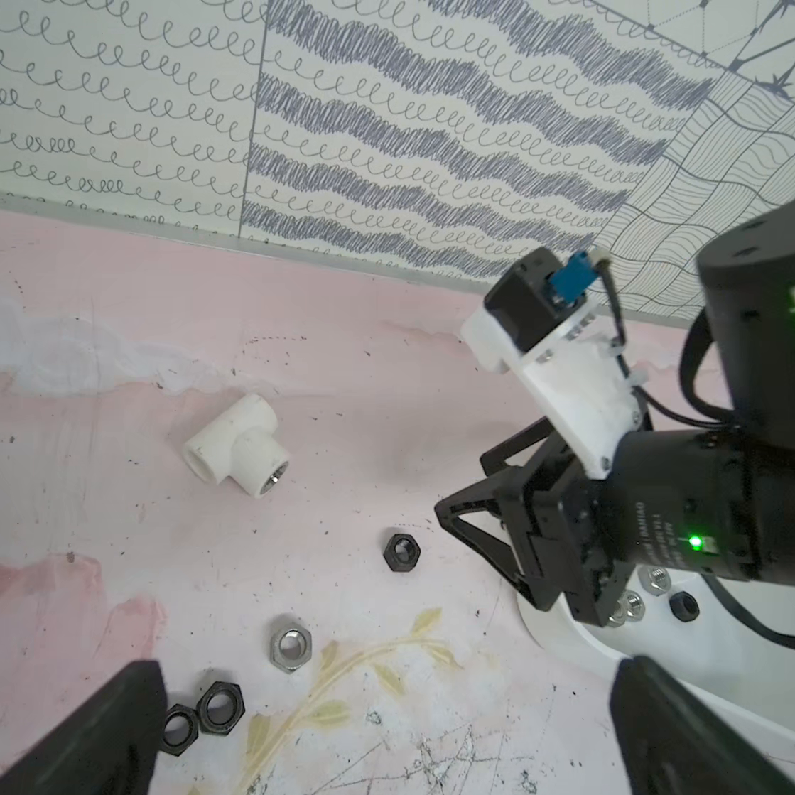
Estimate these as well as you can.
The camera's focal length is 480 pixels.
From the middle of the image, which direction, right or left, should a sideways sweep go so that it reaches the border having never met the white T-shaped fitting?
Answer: Right.
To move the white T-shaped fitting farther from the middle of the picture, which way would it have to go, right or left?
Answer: Left.
